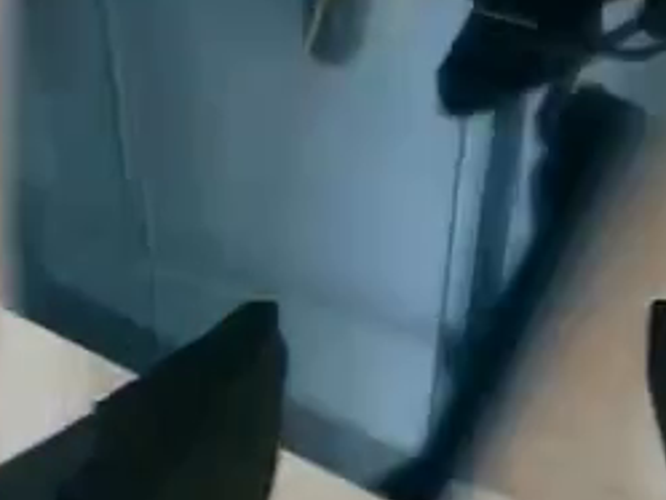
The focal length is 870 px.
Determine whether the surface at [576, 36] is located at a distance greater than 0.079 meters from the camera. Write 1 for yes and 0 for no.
1
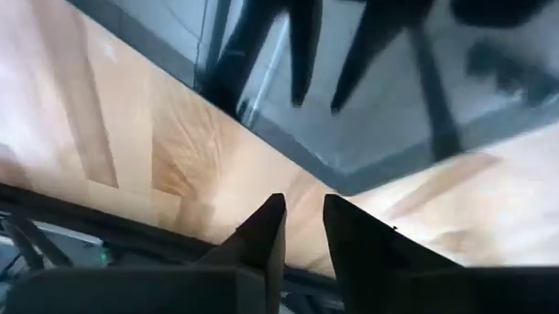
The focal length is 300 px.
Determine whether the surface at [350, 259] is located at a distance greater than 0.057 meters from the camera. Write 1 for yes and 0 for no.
1
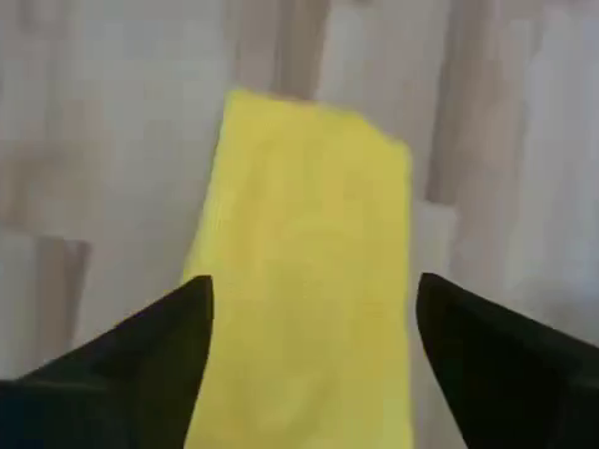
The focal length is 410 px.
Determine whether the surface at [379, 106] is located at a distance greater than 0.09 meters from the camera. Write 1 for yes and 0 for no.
1
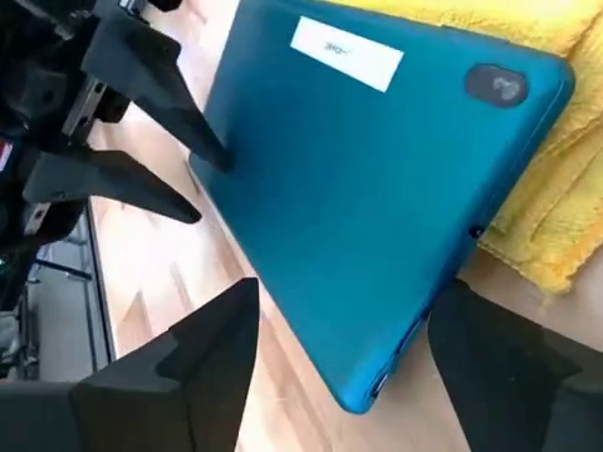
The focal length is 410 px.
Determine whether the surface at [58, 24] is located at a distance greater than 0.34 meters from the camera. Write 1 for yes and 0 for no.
0
